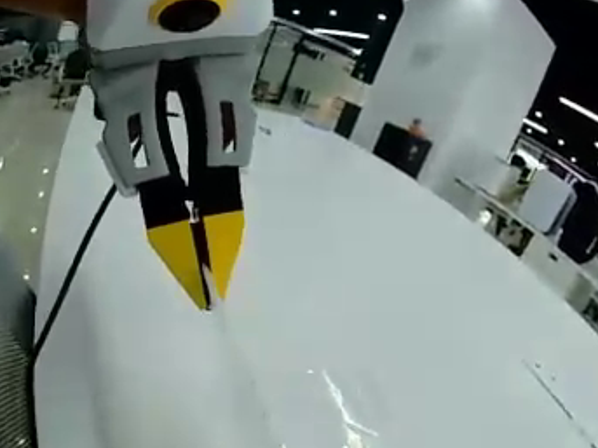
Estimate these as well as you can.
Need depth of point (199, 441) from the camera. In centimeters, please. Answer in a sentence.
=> Along the camera's viewing axis, point (199, 441) is 19.6 cm out.
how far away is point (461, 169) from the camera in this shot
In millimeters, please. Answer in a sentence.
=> Relative to the camera, point (461, 169) sits at a depth of 2625 mm.
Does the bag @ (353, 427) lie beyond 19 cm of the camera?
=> yes
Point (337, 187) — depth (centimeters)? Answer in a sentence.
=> From the viewpoint of this photo, point (337, 187) is 85.8 cm away.
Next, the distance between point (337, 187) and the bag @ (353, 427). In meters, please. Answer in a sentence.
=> Point (337, 187) and the bag @ (353, 427) are 0.656 m apart.
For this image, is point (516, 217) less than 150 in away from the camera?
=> yes
